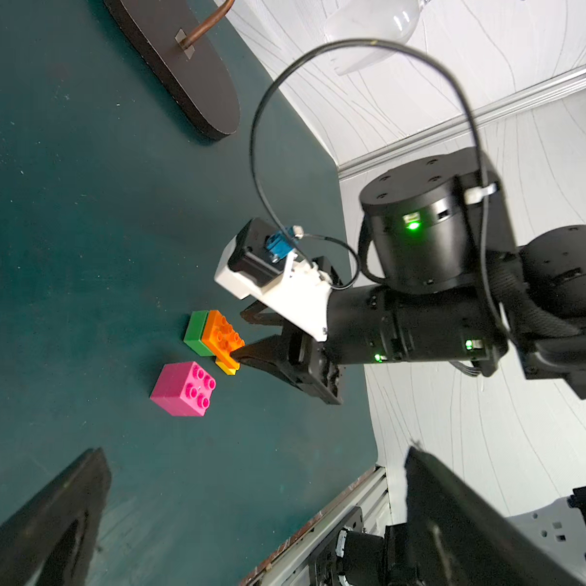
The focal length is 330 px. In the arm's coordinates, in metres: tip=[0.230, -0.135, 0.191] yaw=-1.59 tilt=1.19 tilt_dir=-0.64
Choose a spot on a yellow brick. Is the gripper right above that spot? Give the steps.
Yellow brick: pixel (227, 366)
Spot straight below the gripper: (0, 447)
Gap right in the image ≈ 0.177 m
Gap up in the image ≈ 0.063 m
Image right, in the arm's axes = (cos(yaw), sin(yaw)) = (cos(-1.59), sin(-1.59)) = (-0.019, -1.000)
Image up, in the arm's axes = (-sin(yaw), cos(yaw)) = (1.000, -0.019)
Move = gap right × image right + gap up × image up = 0.177 × (-0.019, -1.000) + 0.063 × (1.000, -0.019) = (0.060, -0.178) m
Goal = tip + move = (0.230, -0.135) + (0.060, -0.178) = (0.290, -0.313) m
Length of the move = √(0.060² + (-0.178)²) = 0.188 m
Lined up (within 0.02 m)? 0.188 ≥ 0.02, so no
